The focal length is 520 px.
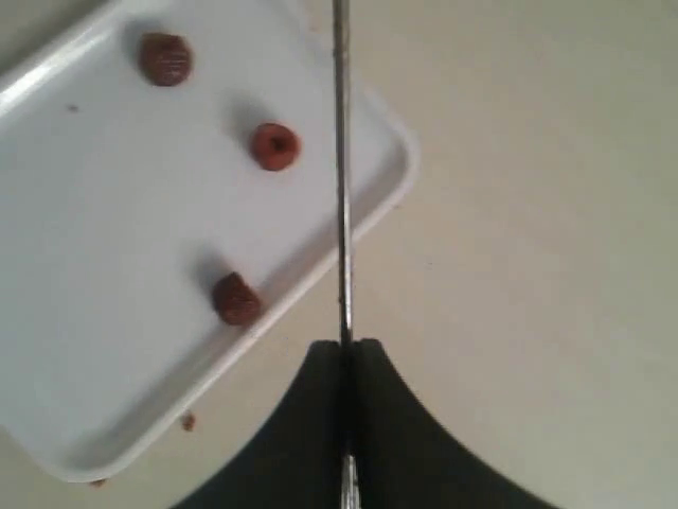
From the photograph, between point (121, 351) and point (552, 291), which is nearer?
point (121, 351)

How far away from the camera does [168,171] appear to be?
293 millimetres

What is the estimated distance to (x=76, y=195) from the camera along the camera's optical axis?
0.283 meters

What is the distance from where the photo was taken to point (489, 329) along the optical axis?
0.322 metres

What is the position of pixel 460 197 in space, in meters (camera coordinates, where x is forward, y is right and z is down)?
(0.327, 0.077, -0.022)

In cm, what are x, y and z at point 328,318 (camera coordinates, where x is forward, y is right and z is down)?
(30.4, -0.4, 5.0)

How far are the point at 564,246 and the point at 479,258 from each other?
0.059 m

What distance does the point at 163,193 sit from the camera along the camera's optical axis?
0.291m

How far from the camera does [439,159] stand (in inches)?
12.85

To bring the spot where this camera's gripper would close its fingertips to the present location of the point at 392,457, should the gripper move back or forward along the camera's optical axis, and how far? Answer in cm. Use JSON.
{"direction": "back", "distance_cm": 4.8}

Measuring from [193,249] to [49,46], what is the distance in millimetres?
131

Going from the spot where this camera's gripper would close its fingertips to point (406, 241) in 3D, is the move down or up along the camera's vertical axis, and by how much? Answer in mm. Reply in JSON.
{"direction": "up", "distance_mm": 29}

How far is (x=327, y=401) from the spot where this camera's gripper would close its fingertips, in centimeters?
3.2

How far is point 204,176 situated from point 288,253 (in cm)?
6.4

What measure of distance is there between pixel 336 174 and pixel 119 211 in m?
0.123

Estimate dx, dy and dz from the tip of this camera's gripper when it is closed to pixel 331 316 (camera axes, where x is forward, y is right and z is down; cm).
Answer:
(18.5, -0.5, 1.5)

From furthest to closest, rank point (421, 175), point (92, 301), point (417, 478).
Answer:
point (421, 175), point (92, 301), point (417, 478)

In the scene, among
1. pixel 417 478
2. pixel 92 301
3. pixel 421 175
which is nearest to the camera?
pixel 417 478

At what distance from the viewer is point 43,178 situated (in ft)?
0.920

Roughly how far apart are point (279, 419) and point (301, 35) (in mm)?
272

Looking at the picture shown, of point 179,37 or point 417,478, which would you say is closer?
point 417,478

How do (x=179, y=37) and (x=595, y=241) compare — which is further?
(x=595, y=241)

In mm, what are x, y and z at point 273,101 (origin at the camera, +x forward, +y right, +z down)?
(308, -37, -78)

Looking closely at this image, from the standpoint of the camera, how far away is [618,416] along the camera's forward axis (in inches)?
13.11

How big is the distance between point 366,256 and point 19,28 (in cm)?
22.9

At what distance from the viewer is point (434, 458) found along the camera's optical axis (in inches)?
2.80

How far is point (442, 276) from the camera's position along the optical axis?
12.58 inches
